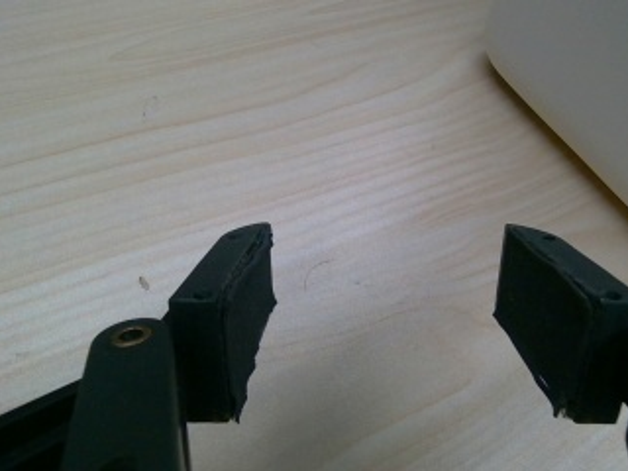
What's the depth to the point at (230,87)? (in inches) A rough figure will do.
8in, roughly.

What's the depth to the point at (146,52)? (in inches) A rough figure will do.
8in, roughly.

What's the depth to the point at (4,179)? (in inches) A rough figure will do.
6in, roughly.

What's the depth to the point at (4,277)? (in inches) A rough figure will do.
6in, roughly.

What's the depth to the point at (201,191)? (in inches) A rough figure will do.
6in, roughly.

